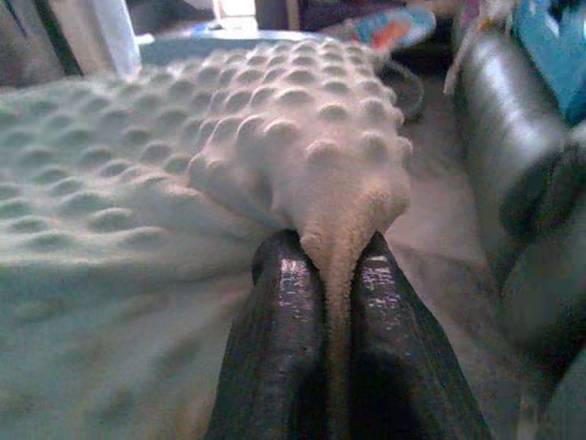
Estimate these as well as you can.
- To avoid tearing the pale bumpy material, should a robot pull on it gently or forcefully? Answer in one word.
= Gently
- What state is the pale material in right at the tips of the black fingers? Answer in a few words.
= Pinched and bunched up
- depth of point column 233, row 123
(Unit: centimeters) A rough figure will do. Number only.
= 12
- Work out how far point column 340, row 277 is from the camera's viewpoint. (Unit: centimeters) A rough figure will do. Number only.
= 7
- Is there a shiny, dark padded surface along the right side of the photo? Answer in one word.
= Yes
